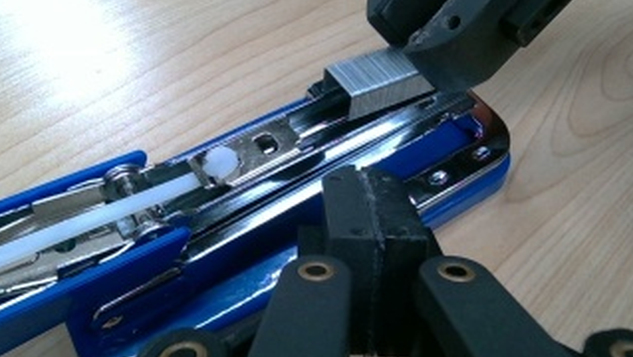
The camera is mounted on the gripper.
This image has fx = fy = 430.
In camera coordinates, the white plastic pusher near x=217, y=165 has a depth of 9.6 cm.
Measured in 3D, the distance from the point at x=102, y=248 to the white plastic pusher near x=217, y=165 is 2.9 cm.
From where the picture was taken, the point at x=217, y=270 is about 10.0 cm away.
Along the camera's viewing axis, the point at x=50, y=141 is 13.5 cm out.
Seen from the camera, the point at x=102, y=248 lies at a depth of 8.1 cm.
